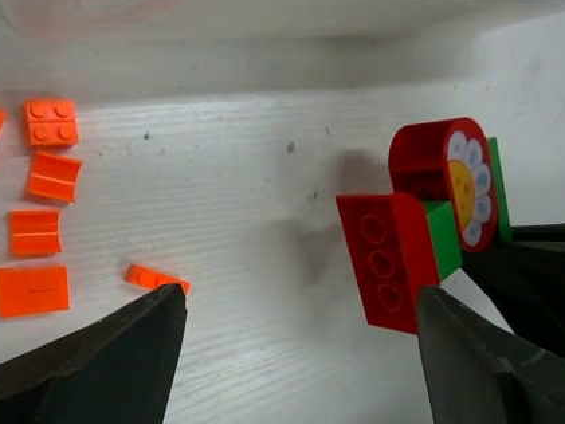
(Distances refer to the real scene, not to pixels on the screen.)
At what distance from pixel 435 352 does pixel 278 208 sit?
139 millimetres

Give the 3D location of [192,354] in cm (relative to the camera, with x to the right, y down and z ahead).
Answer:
(-3.9, 6.3, 23.1)

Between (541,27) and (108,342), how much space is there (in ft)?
1.261

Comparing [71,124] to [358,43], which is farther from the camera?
[358,43]

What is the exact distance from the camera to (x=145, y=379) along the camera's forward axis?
0.120 m

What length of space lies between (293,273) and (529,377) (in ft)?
0.606

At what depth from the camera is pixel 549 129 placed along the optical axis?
376 mm

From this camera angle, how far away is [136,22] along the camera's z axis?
7.33 inches

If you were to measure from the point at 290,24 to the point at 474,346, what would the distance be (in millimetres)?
168

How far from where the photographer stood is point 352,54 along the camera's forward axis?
0.279 metres

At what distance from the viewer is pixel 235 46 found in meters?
0.244

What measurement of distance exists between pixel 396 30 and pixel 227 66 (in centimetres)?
9.6

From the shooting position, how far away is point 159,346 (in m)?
0.129

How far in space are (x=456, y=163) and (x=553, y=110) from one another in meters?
0.206

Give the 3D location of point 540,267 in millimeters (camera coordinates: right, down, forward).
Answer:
(120, 26, 233)

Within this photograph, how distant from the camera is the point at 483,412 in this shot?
8.9 cm

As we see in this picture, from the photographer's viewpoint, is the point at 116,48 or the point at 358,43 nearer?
the point at 116,48

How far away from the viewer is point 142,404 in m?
0.118

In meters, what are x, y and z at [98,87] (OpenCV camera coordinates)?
(-0.071, -0.048, 0.213)

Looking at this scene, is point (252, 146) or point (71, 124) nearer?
point (71, 124)

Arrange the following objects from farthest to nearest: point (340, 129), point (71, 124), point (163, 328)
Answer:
point (340, 129), point (71, 124), point (163, 328)

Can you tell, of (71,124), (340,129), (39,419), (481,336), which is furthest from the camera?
(340,129)

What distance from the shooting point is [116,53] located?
217mm
